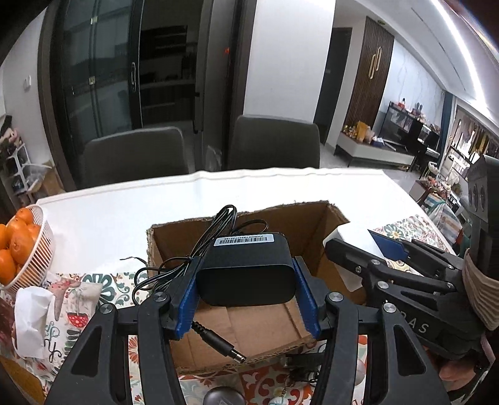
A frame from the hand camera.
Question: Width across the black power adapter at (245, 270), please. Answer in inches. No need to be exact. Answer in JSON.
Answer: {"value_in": 2}

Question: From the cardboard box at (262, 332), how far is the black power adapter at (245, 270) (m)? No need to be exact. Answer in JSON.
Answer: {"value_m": 0.21}

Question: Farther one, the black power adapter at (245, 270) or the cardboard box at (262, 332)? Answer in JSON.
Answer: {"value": "cardboard box"}

